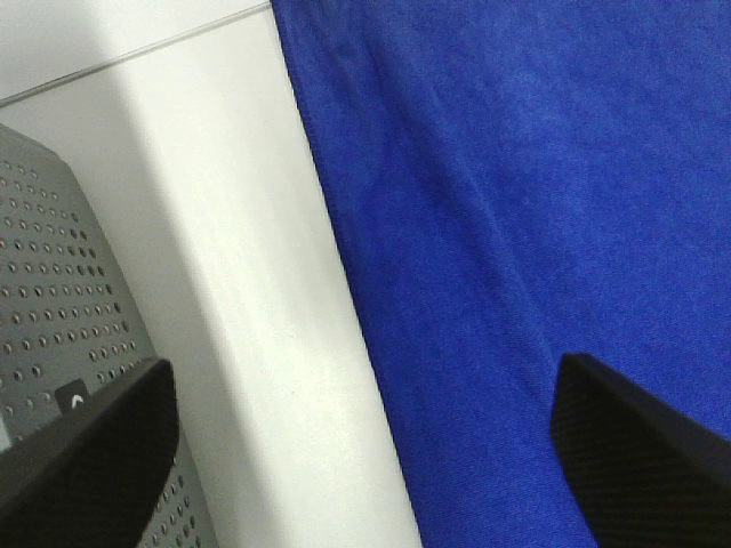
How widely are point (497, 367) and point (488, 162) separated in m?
0.12

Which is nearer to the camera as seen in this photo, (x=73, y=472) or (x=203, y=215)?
(x=73, y=472)

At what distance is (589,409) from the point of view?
10.4 centimetres

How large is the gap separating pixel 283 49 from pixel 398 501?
0.27m

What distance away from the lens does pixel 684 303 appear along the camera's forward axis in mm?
320

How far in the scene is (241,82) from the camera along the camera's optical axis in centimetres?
33.3

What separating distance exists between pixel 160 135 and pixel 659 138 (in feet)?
0.94

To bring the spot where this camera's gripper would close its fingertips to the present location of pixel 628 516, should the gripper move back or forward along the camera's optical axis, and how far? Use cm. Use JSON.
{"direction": "back", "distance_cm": 2.8}

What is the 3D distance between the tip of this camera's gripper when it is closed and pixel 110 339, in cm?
19.9

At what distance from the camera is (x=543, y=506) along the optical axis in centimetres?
31.5

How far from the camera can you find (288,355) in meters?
0.32

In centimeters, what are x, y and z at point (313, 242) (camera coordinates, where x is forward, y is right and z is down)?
(32.6, -2.9, -0.4)

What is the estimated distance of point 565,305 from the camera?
32.1cm

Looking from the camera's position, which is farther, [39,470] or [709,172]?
[709,172]

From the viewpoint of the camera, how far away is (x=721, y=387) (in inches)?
12.48

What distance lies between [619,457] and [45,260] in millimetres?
242

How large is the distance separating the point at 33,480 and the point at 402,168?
0.894ft

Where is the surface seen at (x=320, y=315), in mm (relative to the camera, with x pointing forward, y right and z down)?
(324, -25, 38)

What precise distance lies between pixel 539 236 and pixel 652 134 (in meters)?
0.09

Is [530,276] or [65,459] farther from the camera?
[530,276]

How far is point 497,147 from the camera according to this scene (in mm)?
326

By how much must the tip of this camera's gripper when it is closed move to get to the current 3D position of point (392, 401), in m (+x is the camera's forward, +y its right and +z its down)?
(0.198, 0.016, 0.054)

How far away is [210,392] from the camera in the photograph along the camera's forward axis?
322mm

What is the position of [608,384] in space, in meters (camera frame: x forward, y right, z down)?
(0.102, 0.044, 0.024)

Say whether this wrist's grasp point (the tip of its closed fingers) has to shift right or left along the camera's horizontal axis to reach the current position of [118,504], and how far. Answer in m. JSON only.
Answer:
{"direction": "left", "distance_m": 0.041}
